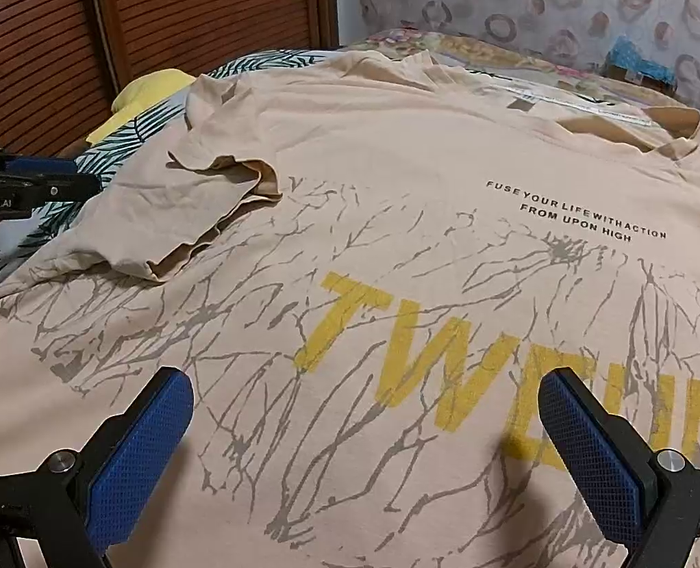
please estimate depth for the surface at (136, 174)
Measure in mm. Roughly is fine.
278 mm
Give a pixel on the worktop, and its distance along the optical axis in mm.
Not in view
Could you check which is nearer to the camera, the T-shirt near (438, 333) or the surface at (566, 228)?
The T-shirt near (438, 333)
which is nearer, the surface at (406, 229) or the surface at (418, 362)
The surface at (418, 362)
